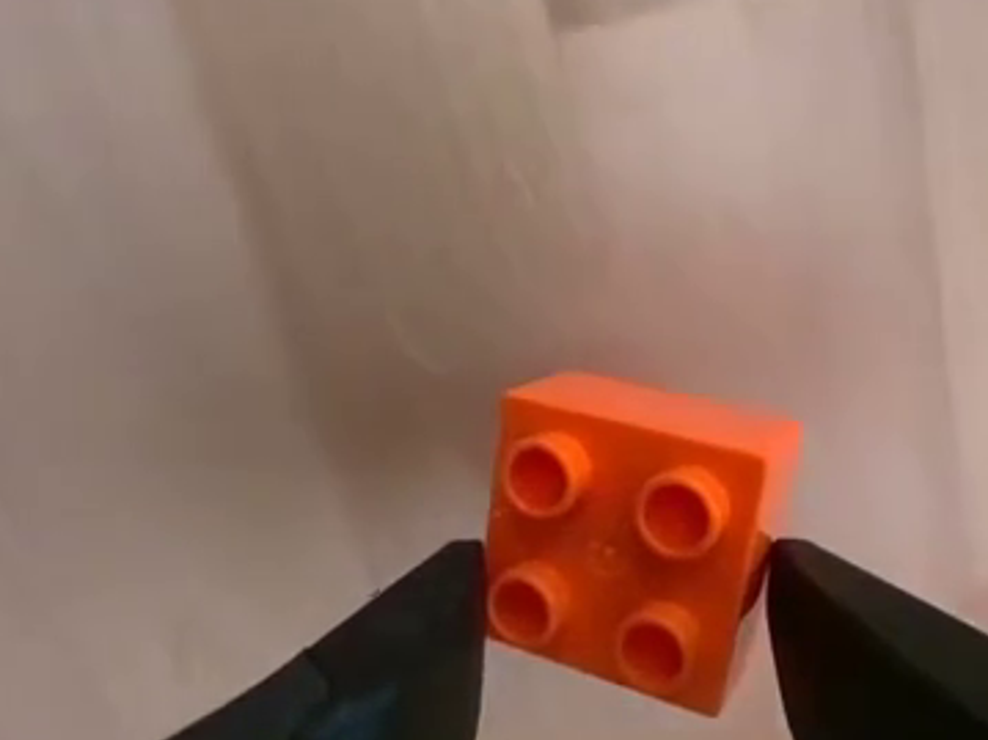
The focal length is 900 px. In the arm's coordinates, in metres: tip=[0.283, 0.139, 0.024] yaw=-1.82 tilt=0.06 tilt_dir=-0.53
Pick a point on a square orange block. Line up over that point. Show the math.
Square orange block: at (634, 535)
Going straight down, the gripper lands at: (639, 585)
Error right in the picture ~ -0.001 m
Error up in the picture ~ 0.010 m
Picture right, in the arm's axes = (cos(yaw), sin(yaw)) = (cos(-1.82), sin(-1.82)) = (-0.247, -0.969)
Picture up, in the arm's axes = (-sin(yaw), cos(yaw)) = (0.969, -0.247)
Move = error right * picture right + error up * picture up = -0.001 * (-0.247, -0.969) + 0.010 * (0.969, -0.247) = (0.010, -0.002) m
Target = tip + move = (0.283, 0.139) + (0.010, -0.002) = (0.293, 0.137) m
Length of the move = sqrt(0.010**2 + (-0.002)**2) = 0.010 m
Already lined up (within 0.02 m)? 0.010 < 0.02, so yes
